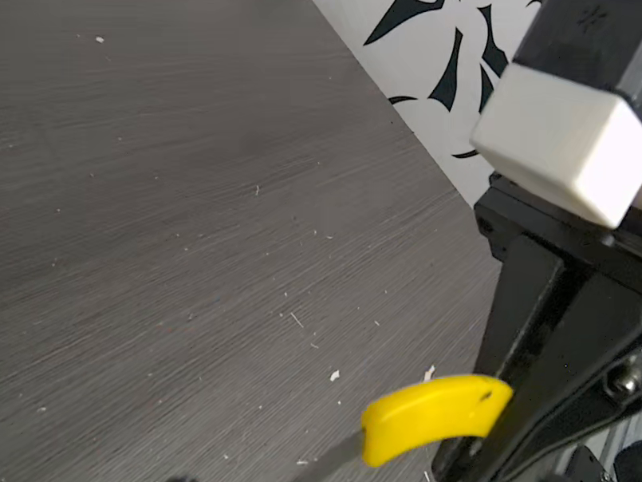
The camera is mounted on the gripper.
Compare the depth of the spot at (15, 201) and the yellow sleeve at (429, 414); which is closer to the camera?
the yellow sleeve at (429, 414)

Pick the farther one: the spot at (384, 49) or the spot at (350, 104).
the spot at (384, 49)

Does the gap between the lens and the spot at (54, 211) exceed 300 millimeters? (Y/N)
Y

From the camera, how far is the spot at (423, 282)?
roughly 616 millimeters

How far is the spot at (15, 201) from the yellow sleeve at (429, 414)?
roughly 380 millimeters

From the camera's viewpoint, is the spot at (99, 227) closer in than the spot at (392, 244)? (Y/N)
Y

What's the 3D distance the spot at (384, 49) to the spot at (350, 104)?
roughly 178 millimeters

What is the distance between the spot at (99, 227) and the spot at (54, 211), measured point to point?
roughly 33 millimeters

